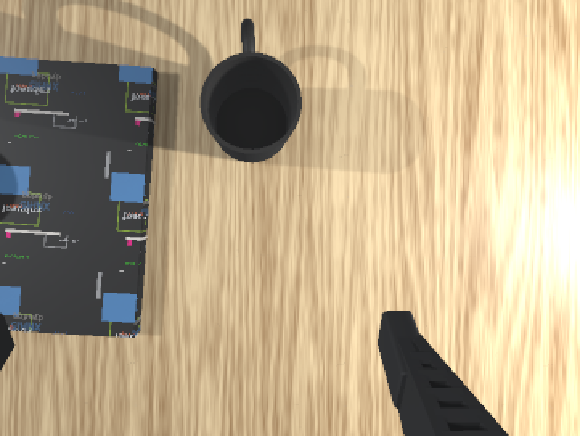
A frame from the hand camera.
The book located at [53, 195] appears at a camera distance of 38.3 cm.
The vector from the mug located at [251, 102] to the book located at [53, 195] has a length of 18.5 cm.
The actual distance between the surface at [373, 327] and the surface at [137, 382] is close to 21.3 cm.
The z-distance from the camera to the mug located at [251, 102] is 40.7 cm.
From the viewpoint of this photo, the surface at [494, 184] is 43.3 cm away.
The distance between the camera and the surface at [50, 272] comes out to 38.6 cm.
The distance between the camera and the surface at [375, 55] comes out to 41.8 cm.
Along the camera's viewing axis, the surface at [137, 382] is 41.7 cm out.
